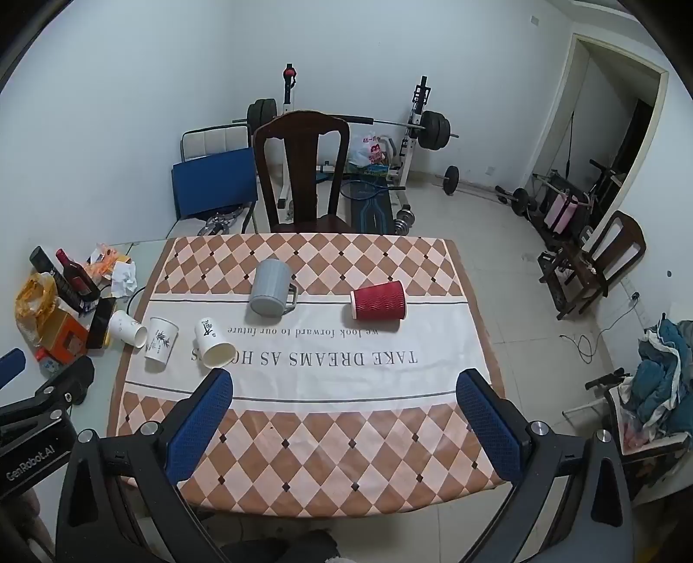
Out of the spot at pixel <406, 346> and the spot at pixel <374, 65>, the one further from the camera is the spot at pixel <374, 65>.
The camera sees the spot at pixel <327, 349> at a depth of 56 cm.
Out of the spot at pixel <416, 105> and the spot at pixel <428, 178>, the one further from the camera is the spot at pixel <428, 178>.
The segment joining the spot at pixel <386, 518> and the spot at pixel <374, 65> has a length of 293 cm.
The camera is separated from the spot at pixel <386, 518> by 84 cm.
The distance between the lens and the spot at pixel <267, 287> is 55 cm.
